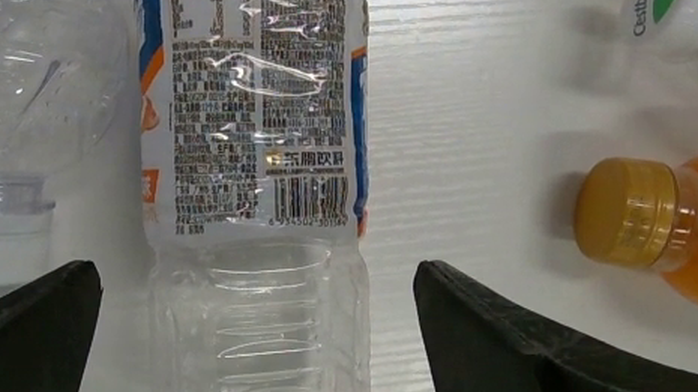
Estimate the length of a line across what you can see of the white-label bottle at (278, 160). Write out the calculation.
True size ≈ 6.0 cm
Endpoints: (142, 161), (367, 160)
Size in the image = sqrt((367 - 142)^2 + (161 - 160)^2) = 225 px
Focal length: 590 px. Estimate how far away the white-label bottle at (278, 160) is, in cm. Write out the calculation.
Depth = focal length * true size / size in the image = 590 * 6.0 / 225 = 15.7 cm
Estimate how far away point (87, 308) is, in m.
0.144
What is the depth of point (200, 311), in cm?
15.2
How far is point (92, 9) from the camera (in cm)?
16.2
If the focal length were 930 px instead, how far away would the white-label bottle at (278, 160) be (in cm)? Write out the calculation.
Depth = focal length * true size / size in the image = 930 * 6.0 / 225 = 24.8 cm
